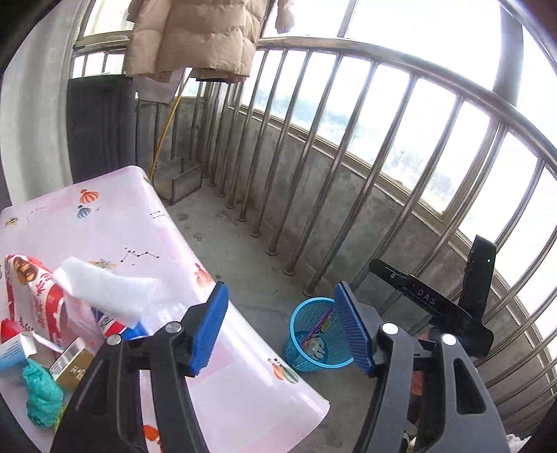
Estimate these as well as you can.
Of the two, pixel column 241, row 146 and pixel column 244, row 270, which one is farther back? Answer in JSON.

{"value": "pixel column 241, row 146"}

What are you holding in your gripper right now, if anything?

I'm not holding anything; my gripper is empty.

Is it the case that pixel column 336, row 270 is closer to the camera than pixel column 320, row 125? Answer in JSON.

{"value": false}

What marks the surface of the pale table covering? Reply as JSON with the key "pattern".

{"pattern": "small colourful printed pictures"}

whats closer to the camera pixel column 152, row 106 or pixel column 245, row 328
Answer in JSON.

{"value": "pixel column 245, row 328"}

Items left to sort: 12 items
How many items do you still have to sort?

I still have 12 items to sort.

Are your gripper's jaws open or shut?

Open

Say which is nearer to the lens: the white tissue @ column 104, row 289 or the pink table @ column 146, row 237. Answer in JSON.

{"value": "white tissue"}

